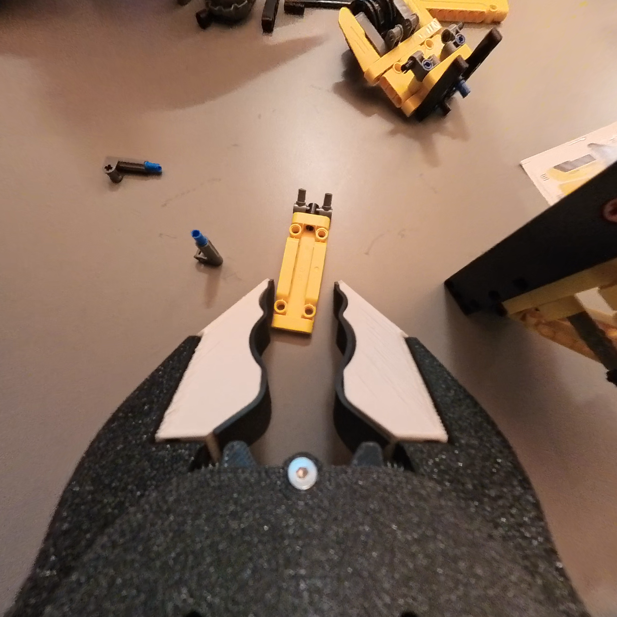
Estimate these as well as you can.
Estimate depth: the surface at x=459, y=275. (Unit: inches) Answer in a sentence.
Measured from the camera, the surface at x=459, y=275 is 5.7 in away.
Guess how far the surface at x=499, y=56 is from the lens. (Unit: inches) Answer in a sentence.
The range from the camera to the surface at x=499, y=56 is 7.9 in.
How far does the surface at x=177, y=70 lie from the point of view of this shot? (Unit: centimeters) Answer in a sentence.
From where the picture was taken, the surface at x=177, y=70 is about 19.1 cm away.
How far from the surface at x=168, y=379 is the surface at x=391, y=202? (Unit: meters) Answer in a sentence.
The segment joining the surface at x=391, y=202 and the surface at x=168, y=379 has a length of 0.163 m.
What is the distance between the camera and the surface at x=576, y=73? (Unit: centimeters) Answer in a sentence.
The z-distance from the camera to the surface at x=576, y=73 is 19.9 cm.
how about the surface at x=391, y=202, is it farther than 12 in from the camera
nope
